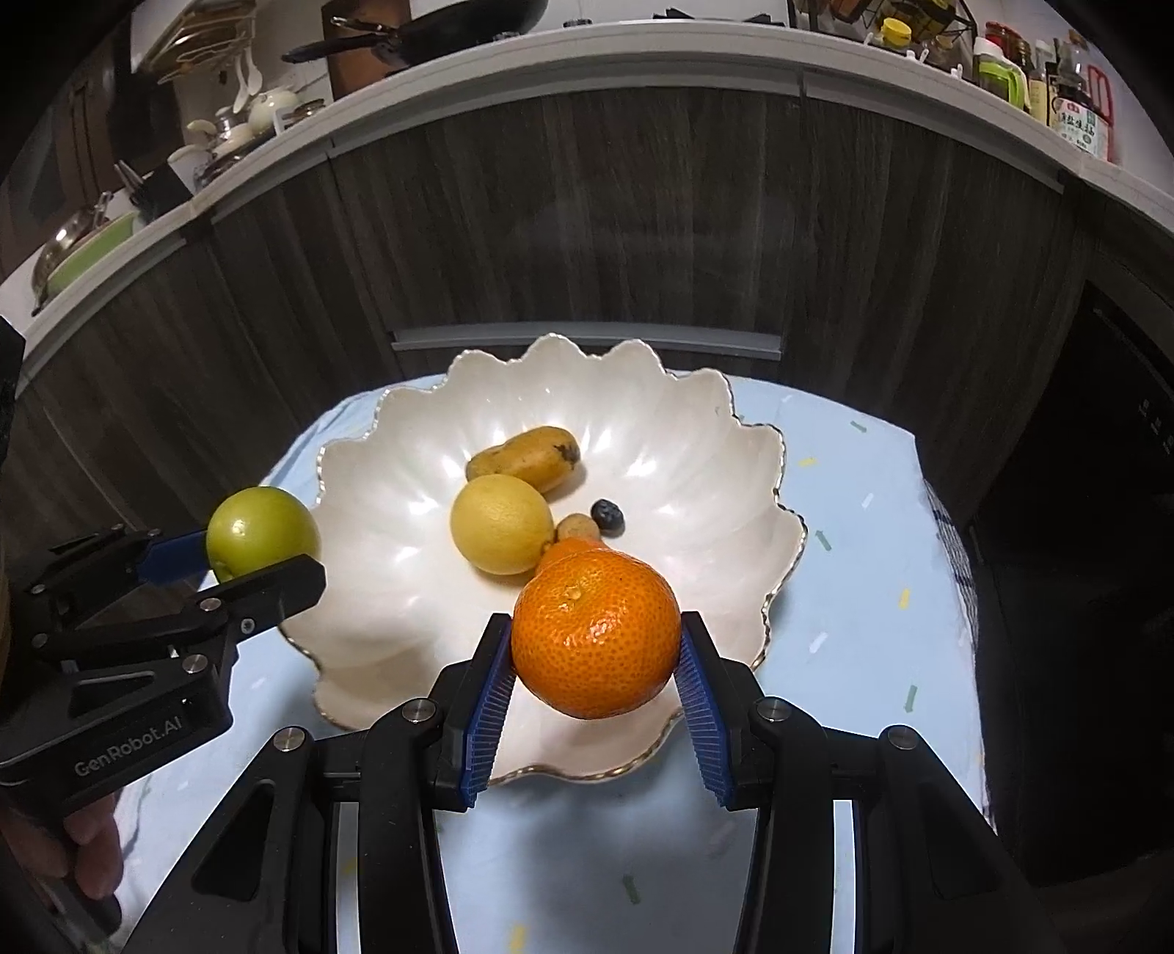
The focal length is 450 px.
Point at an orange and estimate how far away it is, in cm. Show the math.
Location: (596, 621)
Endpoints: (511, 633), (679, 633)
Size in pixels = 679 − 511 = 168 px
Actual size ≈ 4.0 cm
Depth = focal length × actual size / size in pixels = 450 × 4.0 / 168 = 10.7 cm
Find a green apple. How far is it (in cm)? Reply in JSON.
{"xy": [258, 528], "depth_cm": 12.1}
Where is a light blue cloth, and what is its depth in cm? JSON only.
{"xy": [637, 862], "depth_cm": 15.7}
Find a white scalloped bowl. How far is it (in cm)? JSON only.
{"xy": [695, 478], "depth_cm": 26.8}
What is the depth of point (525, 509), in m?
0.228
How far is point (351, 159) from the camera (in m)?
0.401
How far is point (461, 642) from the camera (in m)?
0.235
